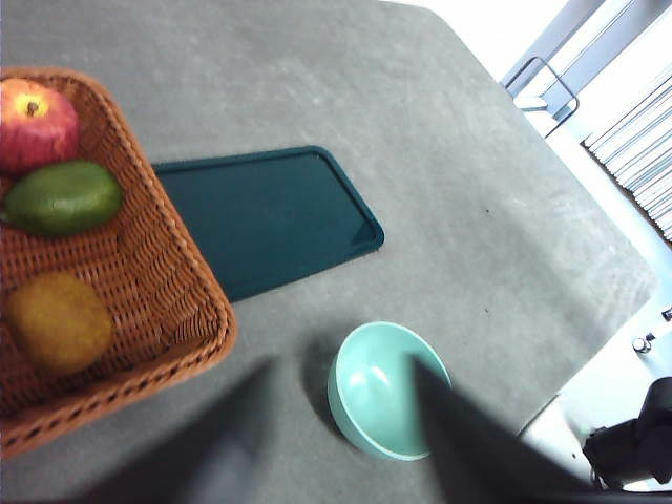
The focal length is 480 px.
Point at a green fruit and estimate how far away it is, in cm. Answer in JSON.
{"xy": [66, 198], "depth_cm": 35.2}
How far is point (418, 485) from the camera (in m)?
0.432
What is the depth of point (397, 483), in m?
0.422
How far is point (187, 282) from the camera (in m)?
0.368
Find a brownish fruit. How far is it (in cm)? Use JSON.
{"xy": [59, 320], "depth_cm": 30.6}
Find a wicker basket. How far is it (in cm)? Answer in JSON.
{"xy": [141, 261], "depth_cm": 39.0}
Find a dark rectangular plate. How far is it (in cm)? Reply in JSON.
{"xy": [274, 217], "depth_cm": 51.7}
